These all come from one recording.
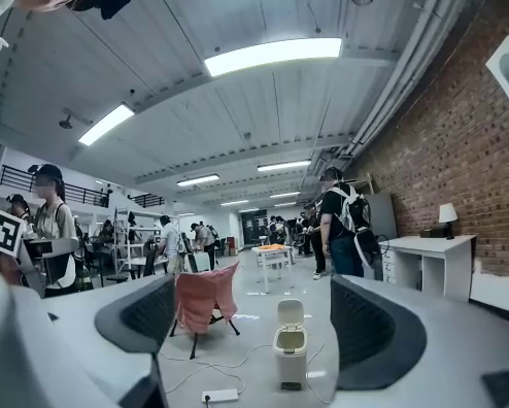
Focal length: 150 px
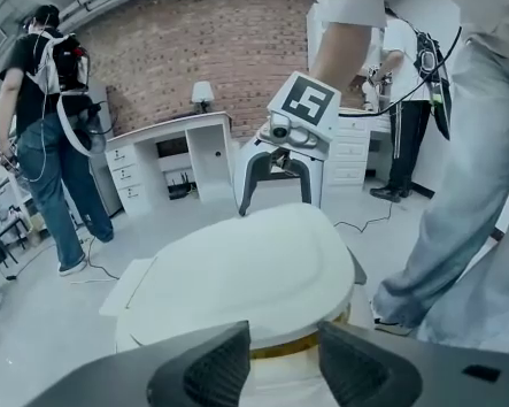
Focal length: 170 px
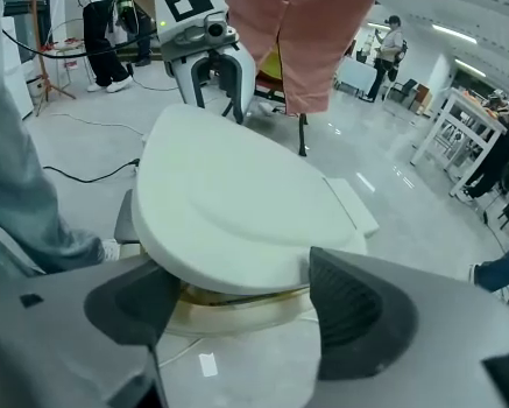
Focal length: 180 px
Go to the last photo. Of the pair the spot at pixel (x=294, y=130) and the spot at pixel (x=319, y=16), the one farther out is the spot at pixel (x=294, y=130).
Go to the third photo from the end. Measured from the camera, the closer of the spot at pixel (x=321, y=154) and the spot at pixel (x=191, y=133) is the spot at pixel (x=191, y=133).
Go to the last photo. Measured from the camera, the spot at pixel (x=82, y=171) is 60 cm away.
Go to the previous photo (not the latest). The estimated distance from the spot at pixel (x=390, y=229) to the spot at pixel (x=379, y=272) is 45 cm.
